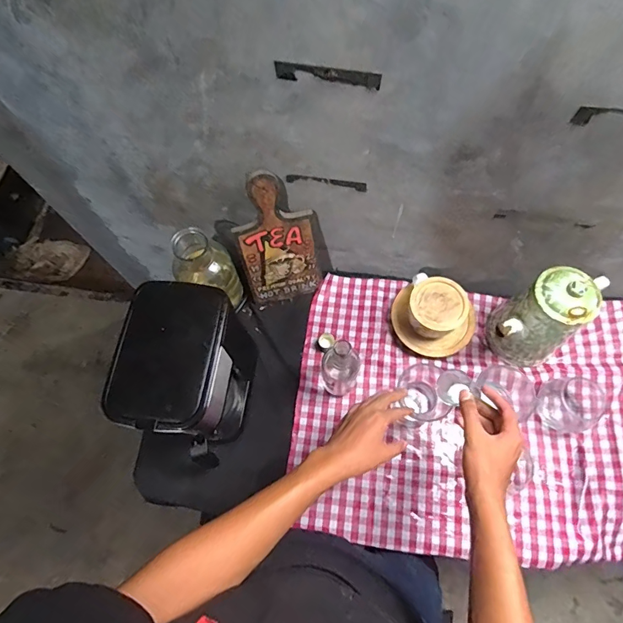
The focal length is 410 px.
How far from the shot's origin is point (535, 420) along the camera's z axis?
0.74m

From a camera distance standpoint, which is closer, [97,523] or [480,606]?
[480,606]

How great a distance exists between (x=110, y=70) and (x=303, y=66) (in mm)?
251

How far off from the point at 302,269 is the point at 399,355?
0.25 m

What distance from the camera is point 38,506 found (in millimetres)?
1448

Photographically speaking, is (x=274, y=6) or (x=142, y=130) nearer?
(x=274, y=6)

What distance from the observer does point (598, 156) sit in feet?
1.67

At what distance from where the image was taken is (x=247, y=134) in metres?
0.58

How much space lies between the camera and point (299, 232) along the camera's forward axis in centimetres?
73.0

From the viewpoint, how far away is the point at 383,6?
0.40 metres

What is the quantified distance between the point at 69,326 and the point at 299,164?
1416 mm

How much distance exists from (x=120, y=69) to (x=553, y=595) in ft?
5.66

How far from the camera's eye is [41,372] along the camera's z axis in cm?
159.8

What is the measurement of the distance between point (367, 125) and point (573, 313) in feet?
1.33

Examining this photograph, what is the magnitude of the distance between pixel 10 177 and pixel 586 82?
2549 millimetres

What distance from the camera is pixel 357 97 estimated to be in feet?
1.61

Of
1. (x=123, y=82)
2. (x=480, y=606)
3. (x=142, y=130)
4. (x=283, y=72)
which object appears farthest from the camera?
(x=142, y=130)

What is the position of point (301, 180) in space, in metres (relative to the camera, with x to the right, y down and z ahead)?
(-0.015, -0.206, 0.651)

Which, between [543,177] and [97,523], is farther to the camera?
[97,523]

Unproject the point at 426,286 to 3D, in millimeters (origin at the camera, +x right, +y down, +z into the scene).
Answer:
(205, -44, 732)

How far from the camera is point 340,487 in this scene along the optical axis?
2.338ft

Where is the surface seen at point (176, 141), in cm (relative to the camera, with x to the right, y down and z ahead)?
(-19.8, -25.2, 61.6)

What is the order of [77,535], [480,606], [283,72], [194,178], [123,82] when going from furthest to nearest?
1. [77,535]
2. [194,178]
3. [123,82]
4. [283,72]
5. [480,606]
